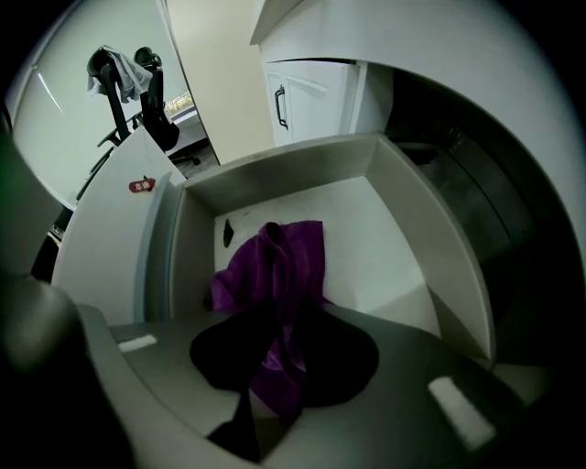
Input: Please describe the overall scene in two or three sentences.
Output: A wide-angle view looks down into an open, pale drawer, where a piece of fabric lies near two dark gripper fingers. A white cabinet door stands beyond the drawer, and a dark chair with a light-coloured cloth draped over it is visible in the upper left. The edges of the image are dark and curved.
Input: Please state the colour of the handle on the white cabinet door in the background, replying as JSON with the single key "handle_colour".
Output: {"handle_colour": "black"}
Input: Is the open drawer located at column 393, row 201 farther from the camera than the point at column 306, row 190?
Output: No.
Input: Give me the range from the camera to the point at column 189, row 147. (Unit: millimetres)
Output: Around 1286 mm.
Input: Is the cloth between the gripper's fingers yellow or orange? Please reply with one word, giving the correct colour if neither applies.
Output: Purple
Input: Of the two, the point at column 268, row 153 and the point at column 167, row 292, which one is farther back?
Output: The point at column 268, row 153.
